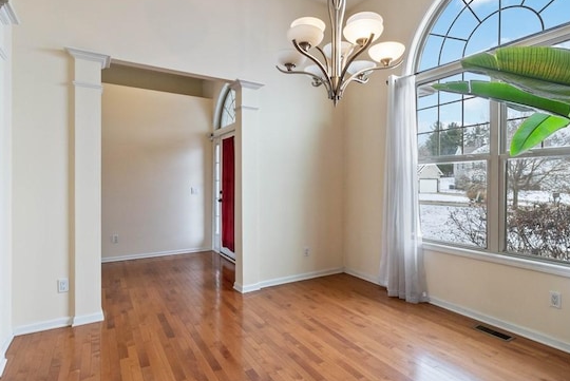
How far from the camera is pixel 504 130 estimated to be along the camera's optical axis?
2854mm

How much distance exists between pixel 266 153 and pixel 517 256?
2.86m

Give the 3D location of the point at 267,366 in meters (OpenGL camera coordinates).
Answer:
(-0.12, -1.27, -2.31)

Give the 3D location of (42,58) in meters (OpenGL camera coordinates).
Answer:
(-2.14, 1.17, -2.87)

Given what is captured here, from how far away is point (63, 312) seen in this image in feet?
9.83

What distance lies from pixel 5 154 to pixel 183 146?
137 inches

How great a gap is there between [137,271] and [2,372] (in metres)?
2.50

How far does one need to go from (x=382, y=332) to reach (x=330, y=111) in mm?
2989

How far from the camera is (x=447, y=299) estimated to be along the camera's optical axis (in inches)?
131

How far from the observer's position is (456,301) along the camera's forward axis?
323 centimetres

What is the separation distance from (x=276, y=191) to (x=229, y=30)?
6.63 ft

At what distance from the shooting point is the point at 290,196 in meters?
4.27

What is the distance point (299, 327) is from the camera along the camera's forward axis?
292 cm

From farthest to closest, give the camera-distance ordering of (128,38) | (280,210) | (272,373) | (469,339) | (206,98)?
(206,98), (280,210), (128,38), (469,339), (272,373)

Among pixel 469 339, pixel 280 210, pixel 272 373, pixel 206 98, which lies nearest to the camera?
pixel 272 373

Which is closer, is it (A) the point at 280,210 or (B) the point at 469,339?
(B) the point at 469,339

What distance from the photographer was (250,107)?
3.87 meters

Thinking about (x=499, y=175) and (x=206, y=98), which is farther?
(x=206, y=98)

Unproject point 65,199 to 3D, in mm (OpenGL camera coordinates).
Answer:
(-2005, -85, -2986)

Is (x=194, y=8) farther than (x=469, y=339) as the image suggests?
Yes

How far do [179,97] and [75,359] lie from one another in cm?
462

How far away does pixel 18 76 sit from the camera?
109 inches

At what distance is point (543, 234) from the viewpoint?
105 inches
